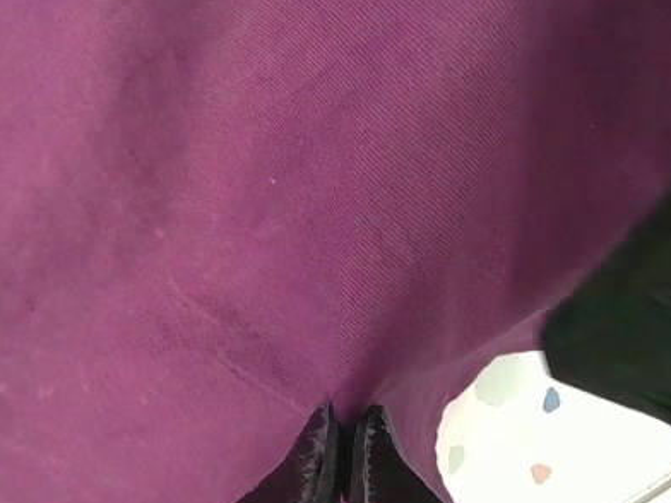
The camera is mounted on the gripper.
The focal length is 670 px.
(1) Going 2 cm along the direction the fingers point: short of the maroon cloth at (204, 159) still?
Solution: Yes
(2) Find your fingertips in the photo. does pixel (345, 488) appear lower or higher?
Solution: Lower
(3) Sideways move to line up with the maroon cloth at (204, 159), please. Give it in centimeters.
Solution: Left by 3.2 cm
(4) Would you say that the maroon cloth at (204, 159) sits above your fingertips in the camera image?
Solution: Yes
